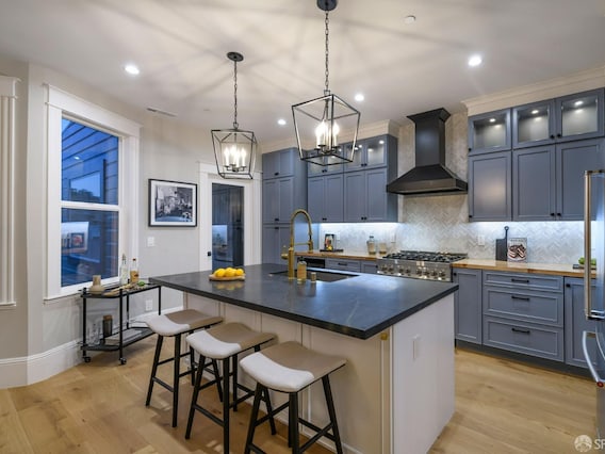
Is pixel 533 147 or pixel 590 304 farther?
pixel 533 147

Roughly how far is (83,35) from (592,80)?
180 inches

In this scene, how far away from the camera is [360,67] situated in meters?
2.99

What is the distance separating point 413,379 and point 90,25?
3306mm

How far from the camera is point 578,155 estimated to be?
123 inches

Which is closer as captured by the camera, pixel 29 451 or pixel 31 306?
pixel 29 451

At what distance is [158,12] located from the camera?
2244mm

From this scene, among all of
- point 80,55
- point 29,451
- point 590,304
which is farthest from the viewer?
point 80,55

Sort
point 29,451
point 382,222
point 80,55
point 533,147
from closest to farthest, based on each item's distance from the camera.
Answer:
point 29,451, point 80,55, point 533,147, point 382,222

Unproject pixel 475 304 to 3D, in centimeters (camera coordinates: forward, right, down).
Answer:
(344, 189, 85)

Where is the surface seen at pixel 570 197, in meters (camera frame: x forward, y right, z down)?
(3.16, 2.70, -0.29)

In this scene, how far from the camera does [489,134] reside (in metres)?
3.86

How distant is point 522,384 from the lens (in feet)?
9.08

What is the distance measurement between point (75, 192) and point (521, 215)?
16.0ft

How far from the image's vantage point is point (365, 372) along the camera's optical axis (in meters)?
1.71

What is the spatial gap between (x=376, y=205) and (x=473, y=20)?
8.48 feet

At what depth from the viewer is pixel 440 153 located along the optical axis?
13.5 ft

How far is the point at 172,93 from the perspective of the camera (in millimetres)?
3585

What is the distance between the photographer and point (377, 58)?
111 inches

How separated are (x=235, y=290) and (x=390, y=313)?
1.10 metres

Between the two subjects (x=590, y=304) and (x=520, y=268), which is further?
(x=520, y=268)

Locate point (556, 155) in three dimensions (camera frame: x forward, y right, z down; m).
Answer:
(3.23, 2.62, -0.74)

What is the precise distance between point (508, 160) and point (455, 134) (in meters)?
0.91
